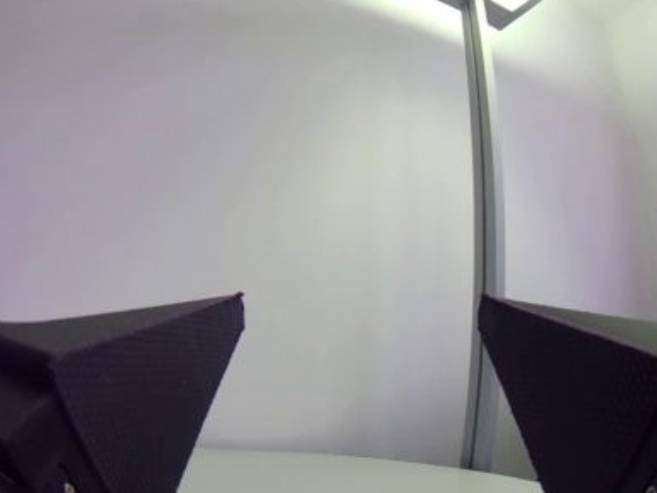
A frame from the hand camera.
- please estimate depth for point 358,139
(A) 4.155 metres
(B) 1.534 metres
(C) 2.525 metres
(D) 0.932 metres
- (D)
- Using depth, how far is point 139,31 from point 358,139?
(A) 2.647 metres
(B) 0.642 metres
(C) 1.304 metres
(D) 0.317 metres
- (B)
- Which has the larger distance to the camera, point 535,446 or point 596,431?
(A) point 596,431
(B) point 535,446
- (B)
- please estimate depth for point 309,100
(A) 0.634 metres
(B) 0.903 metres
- (B)
